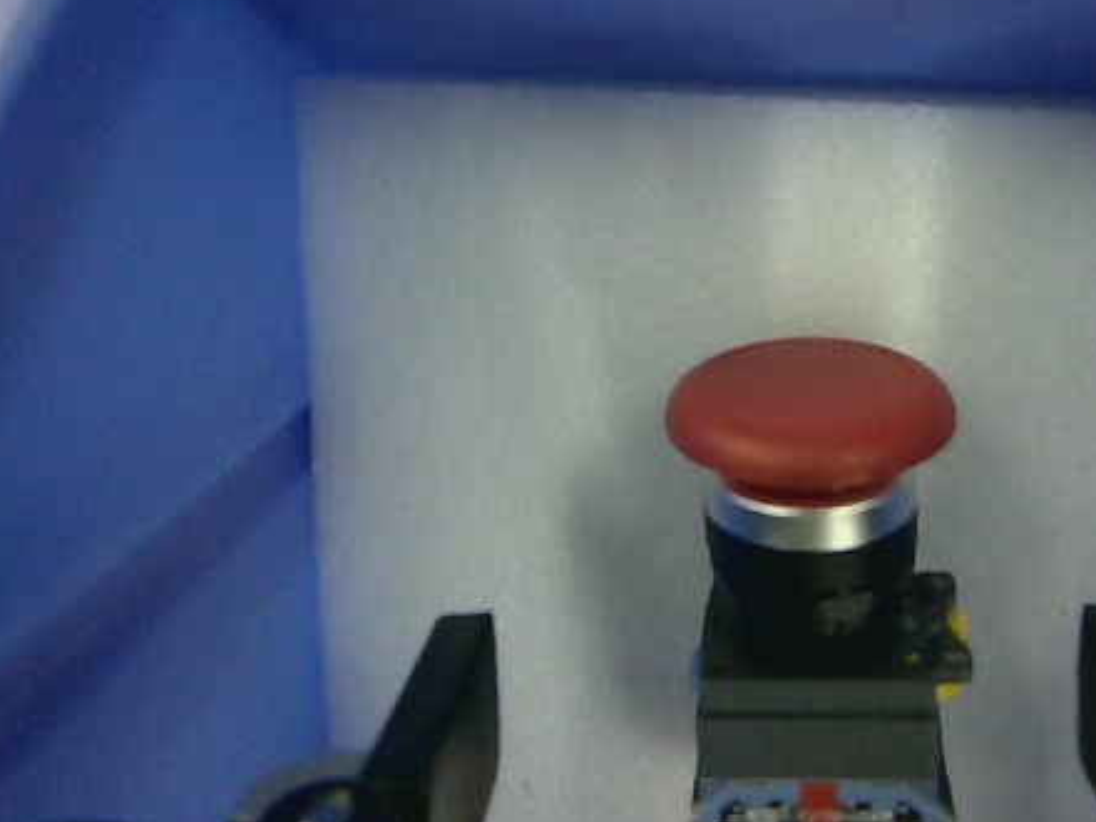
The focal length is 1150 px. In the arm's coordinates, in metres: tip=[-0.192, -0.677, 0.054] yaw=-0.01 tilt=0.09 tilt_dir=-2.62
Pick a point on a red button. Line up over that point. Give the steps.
Red button: at (811, 423)
Where the gripper would land: (784, 656)
Offset right in the picture ≈ 0.004 m
Offset up in the picture ≈ 0.036 m
Picture right, in the arm's axes = (cos(yaw), sin(yaw)) = (cos(-0.01), sin(-0.01)) = (1.000, -0.010)
Picture up, in the arm's axes = (-sin(yaw), cos(yaw)) = (0.010, 1.000)
Move = offset right × picture right + offset up × picture up = 0.004 × (1.000, -0.010) + 0.036 × (0.010, 1.000) = (0.004, 0.036) m
New position = tip + move = (-0.192, -0.677) + (0.004, 0.036) = (-0.188, -0.641) m
Length of the move = √(0.004² + 0.036²) = 0.036 m
Lined up before the move (within 0.02 m)? 0.036 ≥ 0.02, so no
